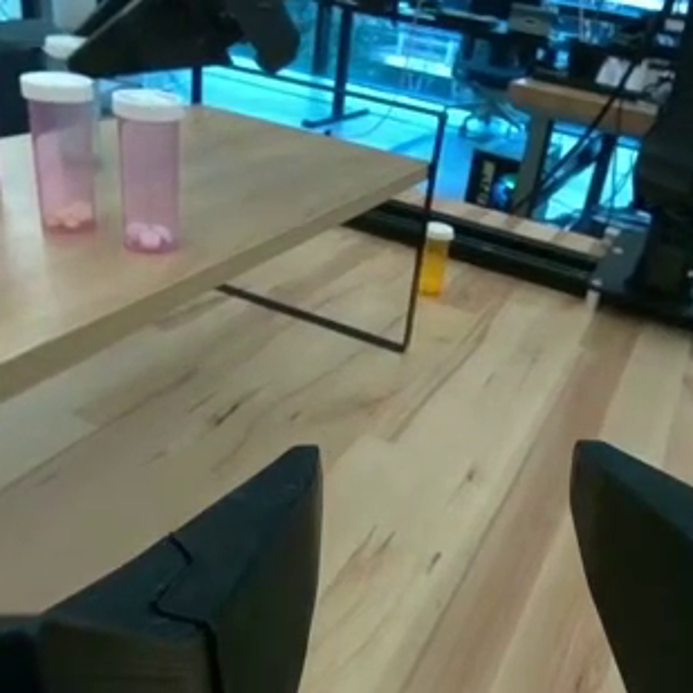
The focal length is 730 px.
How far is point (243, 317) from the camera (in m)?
0.575
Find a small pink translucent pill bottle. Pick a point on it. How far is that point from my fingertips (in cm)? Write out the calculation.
Where the fingertips would meet: pixel (447, 477), depth ≈ 11.0 cm
Small pink translucent pill bottle: pixel (54, 93), depth ≈ 28.2 cm
Forward = object depth - fingertip depth = 28.2 - 11.0 = 17.2 cm
Right of the fingertips ≈ -13.7 cm
Down from the fingertips ≈ -11.9 cm
Distance = √(forward² + right² + down²) = √(17.2² + (-13.7)² + (-11.9)²) = 25.0 cm
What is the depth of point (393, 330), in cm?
59.0
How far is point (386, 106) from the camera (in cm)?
408.1
